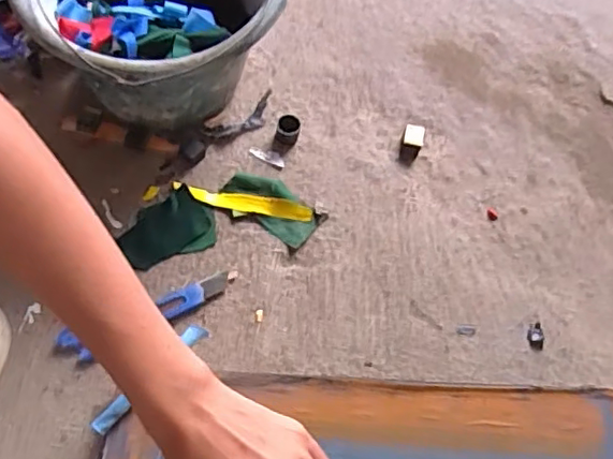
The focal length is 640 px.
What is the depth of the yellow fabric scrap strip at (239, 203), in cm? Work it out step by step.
Endpoints: (191, 197), (316, 214)
True span: about 12.5 cm
Span in pixels = sqrt((316 - 191)^2 + (214 - 197)^2) = 126 px
Depth = focal length * true span / span in pixels = 640 * 12.5 / 126 = 63.5 cm
